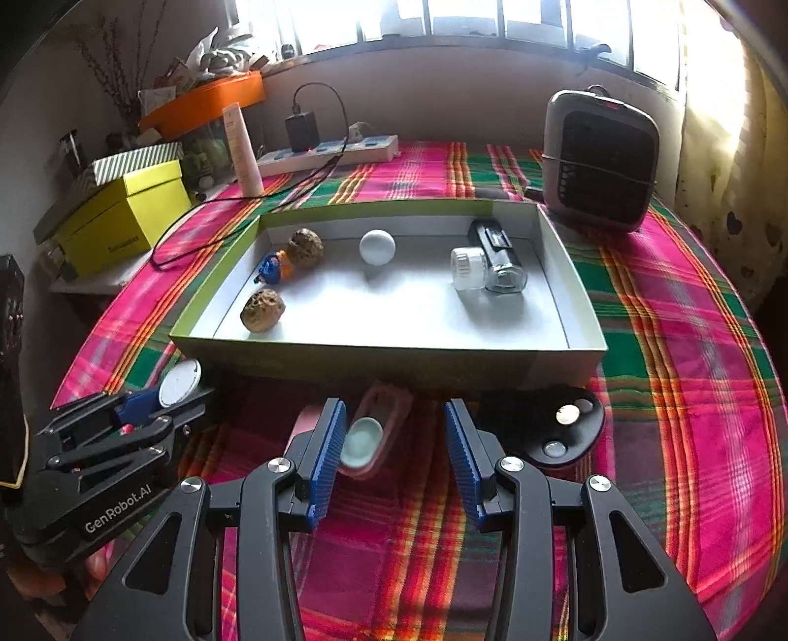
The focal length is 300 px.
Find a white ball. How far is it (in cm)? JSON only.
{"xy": [376, 248], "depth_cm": 21.1}
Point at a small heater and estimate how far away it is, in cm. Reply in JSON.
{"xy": [600, 157], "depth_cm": 18.7}
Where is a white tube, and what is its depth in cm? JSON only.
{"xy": [242, 152], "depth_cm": 32.3}
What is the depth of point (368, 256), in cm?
21.5
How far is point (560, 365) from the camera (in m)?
0.12
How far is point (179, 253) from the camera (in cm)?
30.1
